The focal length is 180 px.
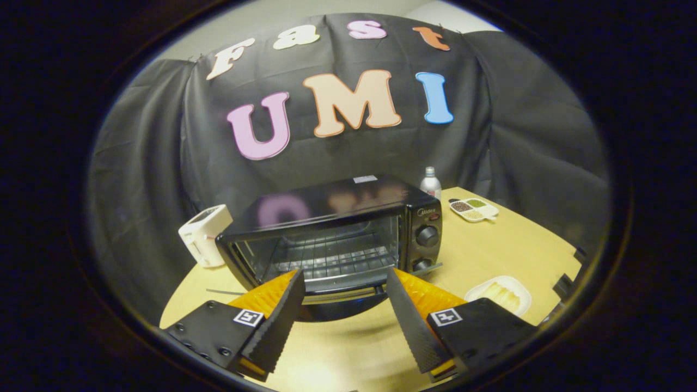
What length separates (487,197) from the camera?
83.9 cm

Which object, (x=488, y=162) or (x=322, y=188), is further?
(x=488, y=162)

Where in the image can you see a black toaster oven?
[337, 234]

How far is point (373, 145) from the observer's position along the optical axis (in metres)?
0.69

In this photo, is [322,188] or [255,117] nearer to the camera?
[322,188]

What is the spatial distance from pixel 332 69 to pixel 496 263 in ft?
3.03

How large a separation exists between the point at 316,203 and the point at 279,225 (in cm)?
7.9

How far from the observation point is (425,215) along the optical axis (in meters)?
0.23

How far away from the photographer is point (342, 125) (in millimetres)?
637

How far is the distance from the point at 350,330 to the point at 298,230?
20.3 cm

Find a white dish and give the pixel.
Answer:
(524, 306)

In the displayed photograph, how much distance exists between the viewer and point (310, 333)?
0.21 meters

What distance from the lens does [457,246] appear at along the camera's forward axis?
1.283ft

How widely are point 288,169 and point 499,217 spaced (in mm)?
838

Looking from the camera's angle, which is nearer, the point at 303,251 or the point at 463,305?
the point at 463,305

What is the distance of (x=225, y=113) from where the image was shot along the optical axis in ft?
1.87

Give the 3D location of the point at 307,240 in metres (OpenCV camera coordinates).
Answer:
(-0.107, 0.102, 0.409)

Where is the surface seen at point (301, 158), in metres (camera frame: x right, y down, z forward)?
(-0.206, -0.210, 0.686)

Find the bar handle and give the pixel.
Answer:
(338, 297)

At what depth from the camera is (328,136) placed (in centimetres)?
65.5
